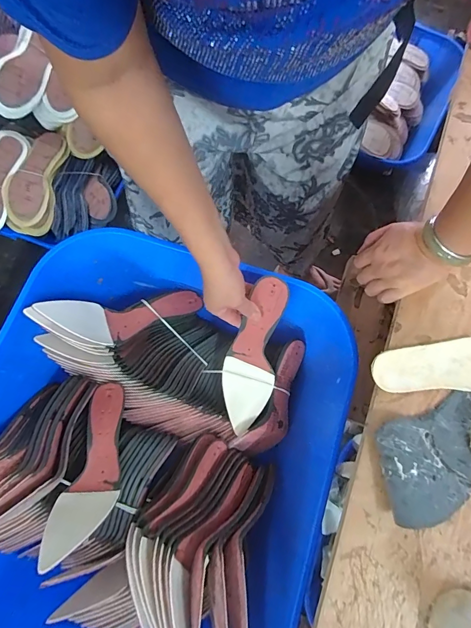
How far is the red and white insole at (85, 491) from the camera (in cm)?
54.1
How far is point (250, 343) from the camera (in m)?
0.542
